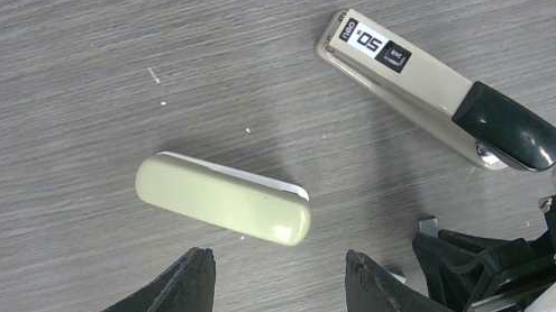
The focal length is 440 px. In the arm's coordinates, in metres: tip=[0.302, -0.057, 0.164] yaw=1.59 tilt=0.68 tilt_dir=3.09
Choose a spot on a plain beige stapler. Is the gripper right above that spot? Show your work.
Plain beige stapler: pixel (225, 201)
Going straight down, the gripper lands at: (269, 201)
Gap right in the image ≈ -0.025 m
Gap up in the image ≈ 0.000 m
Image right, in the arm's axes = (cos(yaw), sin(yaw)) = (cos(1.59), sin(1.59)) = (-0.019, 1.000)
Image up, in the arm's axes = (-sin(yaw), cos(yaw)) = (-1.000, -0.019)
Move = gap right * image right + gap up * image up = -0.025 * (-0.019, 1.000) + 0.000 * (-1.000, -0.019) = (0.000, -0.025) m
Goal = tip + move = (0.302, -0.057) + (0.000, -0.025) = (0.302, -0.082) m
Distance to move = sqrt(0.000^2 + (-0.025)^2) = 0.025 m
Lined up (within 0.02 m)? 0.025 >= 0.02, so no
